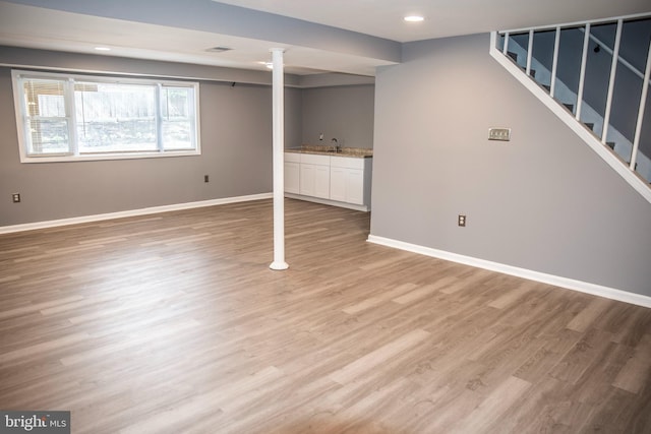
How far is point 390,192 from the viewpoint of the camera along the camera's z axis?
5.57 m

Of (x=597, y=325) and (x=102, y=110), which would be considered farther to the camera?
(x=102, y=110)

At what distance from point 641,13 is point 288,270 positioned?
3645 mm

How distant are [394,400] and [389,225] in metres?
3.31

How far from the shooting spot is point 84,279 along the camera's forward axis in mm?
4297

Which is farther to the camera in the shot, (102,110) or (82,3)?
(102,110)

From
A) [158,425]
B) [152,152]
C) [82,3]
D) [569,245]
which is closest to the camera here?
[158,425]

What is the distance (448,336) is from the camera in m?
3.26

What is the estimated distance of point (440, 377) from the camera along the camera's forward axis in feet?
8.98

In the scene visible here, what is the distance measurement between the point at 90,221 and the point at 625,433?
21.4ft

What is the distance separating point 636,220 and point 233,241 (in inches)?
162

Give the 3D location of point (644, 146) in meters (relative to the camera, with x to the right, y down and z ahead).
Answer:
(3.07, -0.68, 4.55)

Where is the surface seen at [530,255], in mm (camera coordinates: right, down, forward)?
(1965, 371, 4531)

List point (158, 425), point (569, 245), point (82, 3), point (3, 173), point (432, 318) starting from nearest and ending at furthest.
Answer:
point (158, 425), point (82, 3), point (432, 318), point (569, 245), point (3, 173)

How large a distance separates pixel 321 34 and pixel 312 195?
417 cm

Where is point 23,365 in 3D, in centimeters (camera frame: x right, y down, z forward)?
(-178, 87, 278)

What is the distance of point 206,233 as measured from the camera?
609 centimetres

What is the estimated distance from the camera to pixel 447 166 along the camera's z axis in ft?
16.5

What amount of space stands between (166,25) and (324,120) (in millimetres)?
5491

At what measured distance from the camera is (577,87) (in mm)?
5039

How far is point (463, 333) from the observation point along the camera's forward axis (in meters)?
3.31

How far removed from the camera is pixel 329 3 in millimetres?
3514
